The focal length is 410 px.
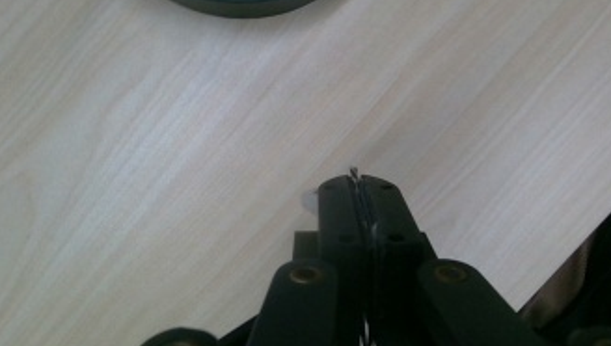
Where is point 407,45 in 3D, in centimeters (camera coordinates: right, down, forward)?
(5.2, -6.5, 20.6)

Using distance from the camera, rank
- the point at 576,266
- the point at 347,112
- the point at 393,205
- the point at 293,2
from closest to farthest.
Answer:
the point at 393,205
the point at 293,2
the point at 347,112
the point at 576,266

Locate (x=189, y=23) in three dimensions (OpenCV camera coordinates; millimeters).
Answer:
(-56, -72, 197)

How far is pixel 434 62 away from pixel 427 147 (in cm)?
4.4

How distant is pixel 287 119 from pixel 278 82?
0.062 ft

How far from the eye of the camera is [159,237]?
0.21 meters

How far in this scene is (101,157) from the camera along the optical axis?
0.20 meters

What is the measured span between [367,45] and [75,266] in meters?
0.19

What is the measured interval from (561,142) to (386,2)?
0.402 feet

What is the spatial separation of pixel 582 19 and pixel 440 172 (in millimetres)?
110

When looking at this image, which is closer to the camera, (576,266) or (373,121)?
(373,121)

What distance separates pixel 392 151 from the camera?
0.696 feet

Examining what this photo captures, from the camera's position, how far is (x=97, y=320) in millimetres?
212

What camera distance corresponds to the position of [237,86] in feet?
0.66

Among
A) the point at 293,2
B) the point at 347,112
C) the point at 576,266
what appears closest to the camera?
the point at 293,2

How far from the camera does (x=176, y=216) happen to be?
0.21 m

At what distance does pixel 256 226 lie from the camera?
0.21 m

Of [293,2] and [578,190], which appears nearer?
[293,2]

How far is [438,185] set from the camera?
216 mm

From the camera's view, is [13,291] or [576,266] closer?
[13,291]

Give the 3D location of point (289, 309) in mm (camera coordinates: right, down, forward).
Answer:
(-2, 21, 63)

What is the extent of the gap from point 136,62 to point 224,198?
3.06 inches

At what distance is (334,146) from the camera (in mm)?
210
